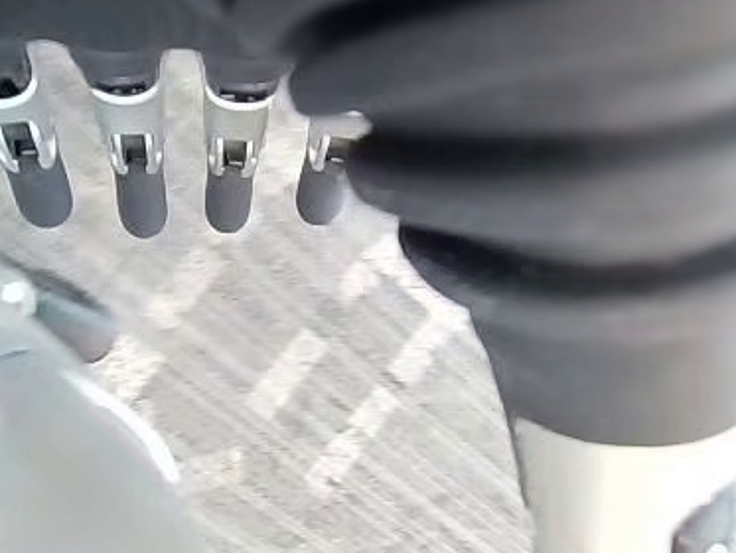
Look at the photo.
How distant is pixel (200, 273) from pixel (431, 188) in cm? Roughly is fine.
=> Roughly 56cm.
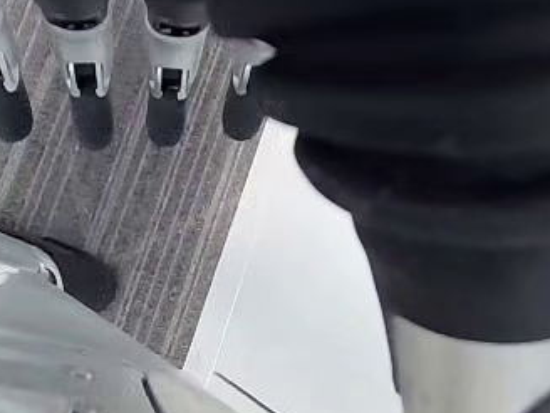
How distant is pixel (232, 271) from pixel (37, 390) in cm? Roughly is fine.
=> Roughly 52cm.
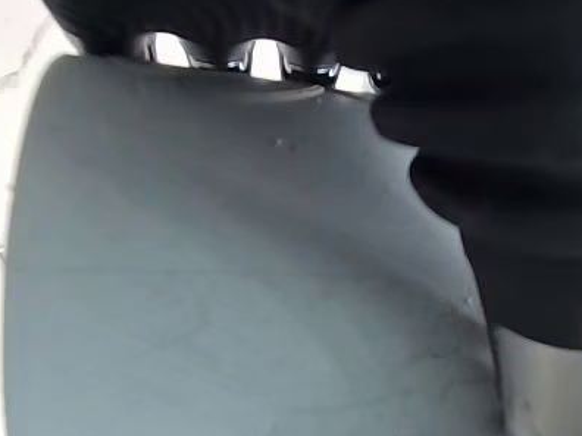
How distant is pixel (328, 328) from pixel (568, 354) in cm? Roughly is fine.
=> Roughly 4cm.
